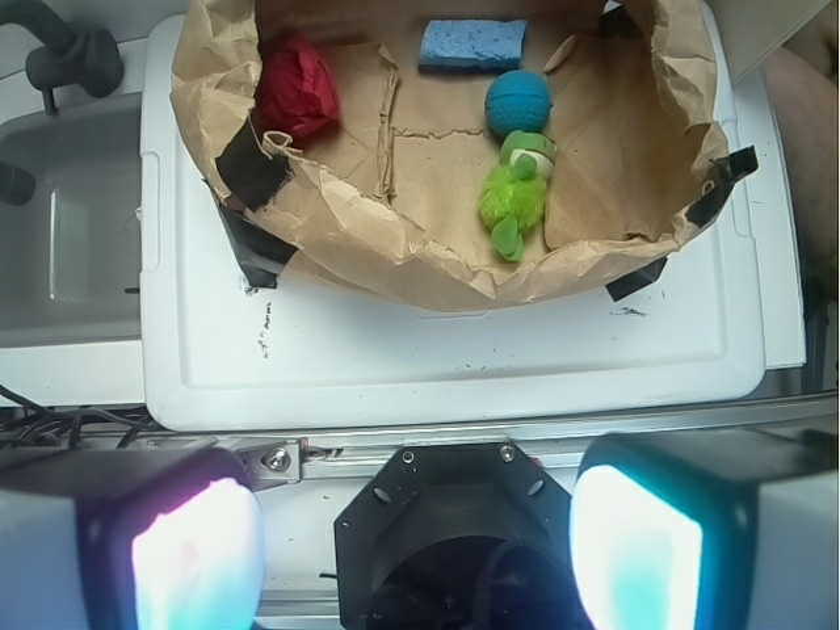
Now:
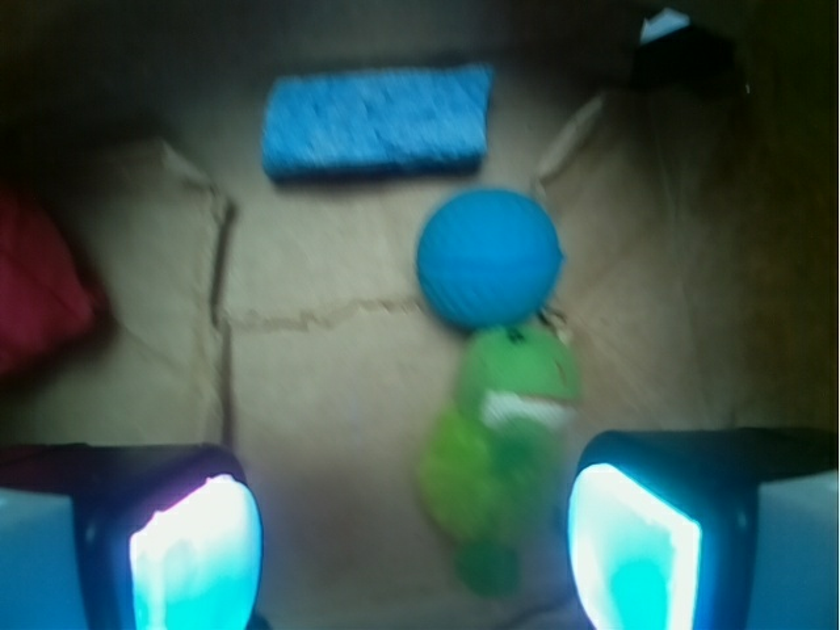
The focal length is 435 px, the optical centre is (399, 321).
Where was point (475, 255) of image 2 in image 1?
[512, 93]
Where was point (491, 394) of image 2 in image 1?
[514, 150]
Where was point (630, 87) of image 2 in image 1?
[598, 36]
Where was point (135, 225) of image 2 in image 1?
[354, 83]
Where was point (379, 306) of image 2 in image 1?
[463, 132]
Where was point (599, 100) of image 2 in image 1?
[575, 38]
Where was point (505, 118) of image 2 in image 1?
[533, 48]
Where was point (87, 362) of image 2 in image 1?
[325, 143]
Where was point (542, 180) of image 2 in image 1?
[546, 72]
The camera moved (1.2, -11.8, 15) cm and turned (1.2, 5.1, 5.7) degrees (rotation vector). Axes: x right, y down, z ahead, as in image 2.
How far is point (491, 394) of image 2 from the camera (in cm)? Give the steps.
Match in image 1: (514, 150)
Lens distortion: small
With the camera's turn undone = (514, 150) rotated by (-1.2, -5.1, -5.7) degrees = (456, 155)
Disparity in y = 155 - 394 = -239 px
Pixels from centre = 155 - 321 = -166 px
Depth = (focal length * move down - pixels from centre * move ahead) / disparity = (435 * (-11.8) - (-166) * 15) / (-239) = (-5133 - (-2490)) / (-239) = -2643 / (-239) = 11.1 cm
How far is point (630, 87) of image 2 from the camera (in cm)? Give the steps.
Match in image 1: (598, 36)
Lens distortion: too large to triangulate
Depth by eye ~ 13.7 cm
